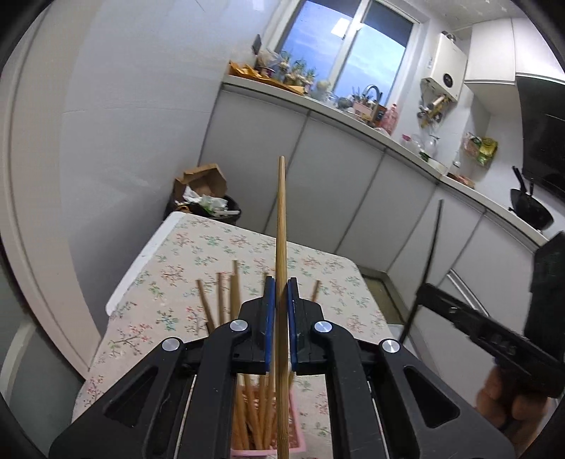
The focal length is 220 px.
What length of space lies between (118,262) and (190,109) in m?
0.52

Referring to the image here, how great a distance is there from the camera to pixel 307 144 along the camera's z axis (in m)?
0.90

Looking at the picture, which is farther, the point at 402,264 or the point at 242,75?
the point at 402,264

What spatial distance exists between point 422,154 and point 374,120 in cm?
41.4

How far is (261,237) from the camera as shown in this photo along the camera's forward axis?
2.030 ft

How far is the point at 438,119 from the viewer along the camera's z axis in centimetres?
125.1

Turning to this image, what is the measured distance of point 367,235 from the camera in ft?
3.67

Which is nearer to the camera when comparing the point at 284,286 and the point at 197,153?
the point at 284,286

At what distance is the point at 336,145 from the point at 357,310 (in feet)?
2.33

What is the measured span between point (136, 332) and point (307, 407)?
0.28 meters

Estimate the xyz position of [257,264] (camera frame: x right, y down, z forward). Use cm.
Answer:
(-5.8, 8.0, 51.3)

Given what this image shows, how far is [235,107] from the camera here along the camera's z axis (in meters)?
0.81

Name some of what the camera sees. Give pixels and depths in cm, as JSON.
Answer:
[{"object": "bamboo chopstick", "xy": [281, 230], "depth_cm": 13.8}]

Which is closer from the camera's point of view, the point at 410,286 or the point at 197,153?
the point at 197,153

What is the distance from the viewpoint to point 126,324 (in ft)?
0.80

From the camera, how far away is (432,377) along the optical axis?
4.7 centimetres

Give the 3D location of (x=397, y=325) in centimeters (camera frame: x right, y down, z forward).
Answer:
(61.3, 50.2, 95.9)

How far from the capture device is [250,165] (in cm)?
93.6
